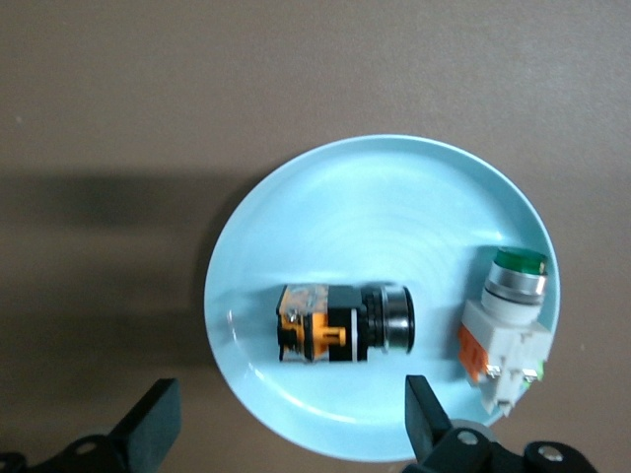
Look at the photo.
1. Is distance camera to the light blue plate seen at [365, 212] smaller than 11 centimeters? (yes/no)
No
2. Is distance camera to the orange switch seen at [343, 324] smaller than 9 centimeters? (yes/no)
No
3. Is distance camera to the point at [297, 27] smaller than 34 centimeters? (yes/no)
Yes
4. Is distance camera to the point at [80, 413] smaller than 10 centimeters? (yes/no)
No
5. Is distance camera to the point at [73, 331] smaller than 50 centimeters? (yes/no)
Yes
